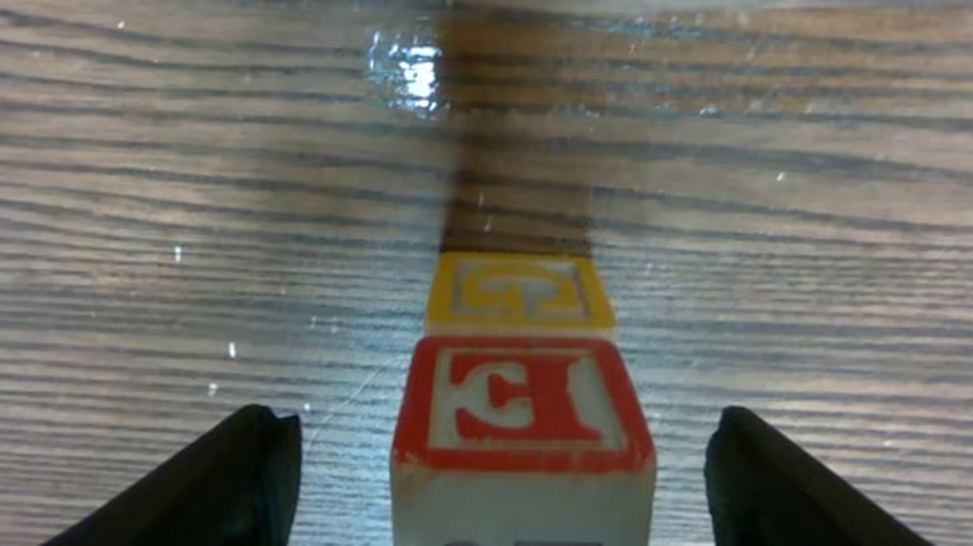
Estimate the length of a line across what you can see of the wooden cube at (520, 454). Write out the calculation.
True size ≈ 2.9 cm
Endpoints: (392, 454), (653, 454)
Apparent size = 653 - 392 = 261 px
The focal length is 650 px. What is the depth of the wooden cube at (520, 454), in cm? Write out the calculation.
Depth = focal length * true size / apparent size = 650 * 2.9 / 261 = 7.2 cm
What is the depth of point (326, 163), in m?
0.121
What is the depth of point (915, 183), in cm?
12.0
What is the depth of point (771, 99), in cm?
11.6
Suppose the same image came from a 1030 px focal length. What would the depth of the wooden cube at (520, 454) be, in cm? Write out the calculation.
Depth = focal length * true size / apparent size = 1030 * 2.9 / 261 = 11.4 cm
